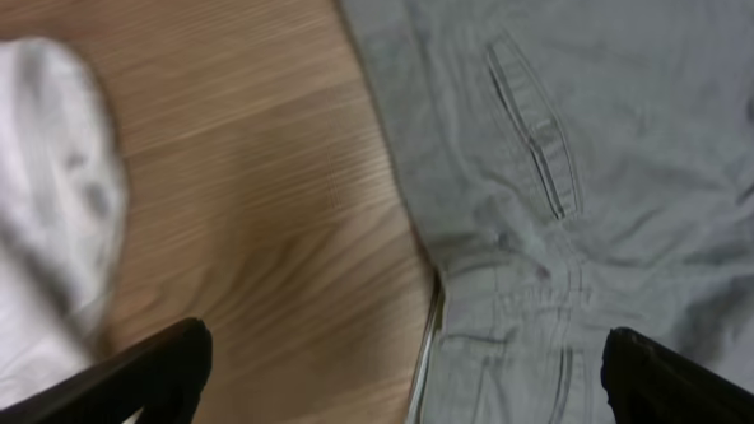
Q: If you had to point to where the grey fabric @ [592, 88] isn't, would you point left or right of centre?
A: left
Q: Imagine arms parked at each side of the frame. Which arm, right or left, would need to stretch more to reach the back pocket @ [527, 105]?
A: left
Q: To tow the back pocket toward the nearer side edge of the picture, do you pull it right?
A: yes
